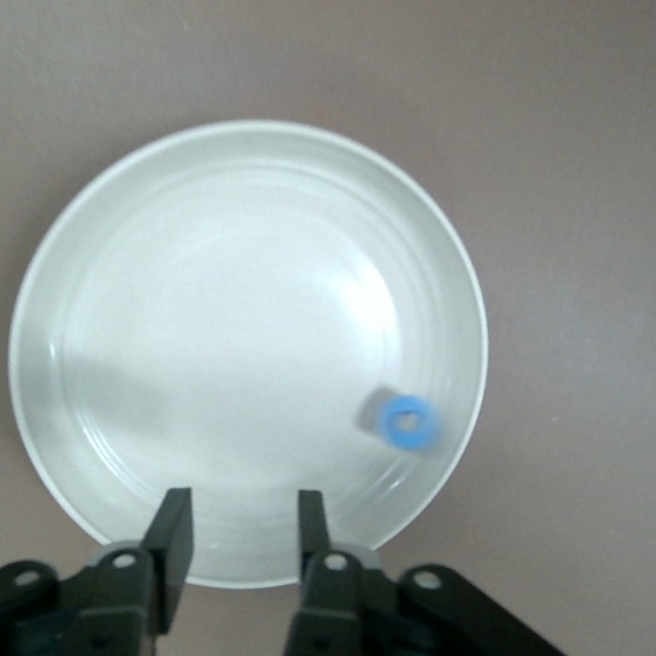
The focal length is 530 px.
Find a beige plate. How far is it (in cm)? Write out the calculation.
Location: (185, 245)
Opposite edges: (34, 256), (463, 448)
Apparent size = √((463 − 34)² + (448 − 256)²) = 470 px
Actual size ≈ 19.7 cm
Distance from the camera = focal length × actual size / apparent size = 530 × 19.7 / 470 = 22.2 cm
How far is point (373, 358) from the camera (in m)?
0.24
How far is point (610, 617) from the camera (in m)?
0.30
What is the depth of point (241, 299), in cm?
23.1
